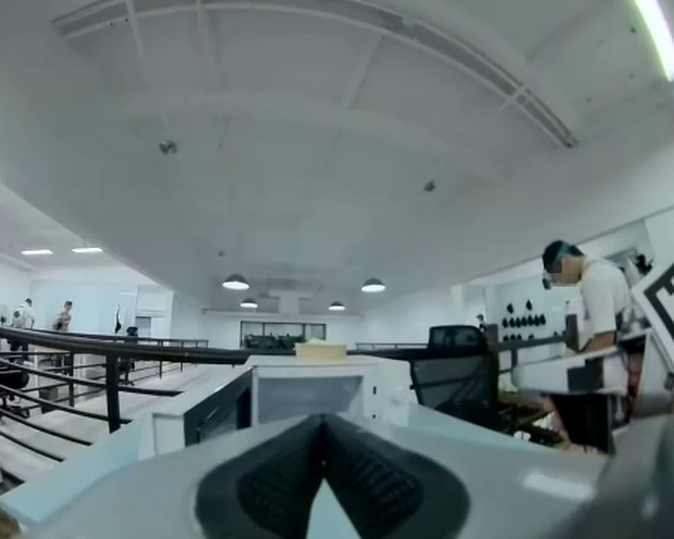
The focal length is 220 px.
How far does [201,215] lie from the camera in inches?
142.14

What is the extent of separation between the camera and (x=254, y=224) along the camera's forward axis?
4.08m

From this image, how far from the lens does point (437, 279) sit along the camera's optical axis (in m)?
4.15

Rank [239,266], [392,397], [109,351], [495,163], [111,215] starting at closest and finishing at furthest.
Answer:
[392,397] < [109,351] < [111,215] < [495,163] < [239,266]

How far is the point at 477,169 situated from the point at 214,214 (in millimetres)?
4274

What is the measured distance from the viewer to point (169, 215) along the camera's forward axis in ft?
10.53

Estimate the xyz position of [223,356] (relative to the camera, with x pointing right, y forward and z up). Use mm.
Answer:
(-528, 916, -396)

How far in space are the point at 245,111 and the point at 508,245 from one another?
386.9 centimetres

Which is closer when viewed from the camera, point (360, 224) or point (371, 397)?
point (371, 397)

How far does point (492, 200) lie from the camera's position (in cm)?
328.0

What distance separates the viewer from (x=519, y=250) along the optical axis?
2.85 meters

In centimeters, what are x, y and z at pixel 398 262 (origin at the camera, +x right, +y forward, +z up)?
(139.5, 515.2, 18.5)

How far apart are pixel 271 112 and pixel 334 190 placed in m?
1.51

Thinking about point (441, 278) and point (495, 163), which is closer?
point (495, 163)

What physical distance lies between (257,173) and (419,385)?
326.5cm

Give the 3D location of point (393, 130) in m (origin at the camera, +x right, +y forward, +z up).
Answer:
(0.717, 2.646, 1.733)

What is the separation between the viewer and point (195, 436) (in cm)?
14.8

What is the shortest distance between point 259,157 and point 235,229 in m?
1.70

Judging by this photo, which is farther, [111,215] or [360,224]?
[360,224]

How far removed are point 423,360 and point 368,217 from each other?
3.38 m

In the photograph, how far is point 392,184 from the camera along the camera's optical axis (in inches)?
136.51

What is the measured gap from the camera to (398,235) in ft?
15.21

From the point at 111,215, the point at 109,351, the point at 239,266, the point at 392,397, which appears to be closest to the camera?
the point at 392,397
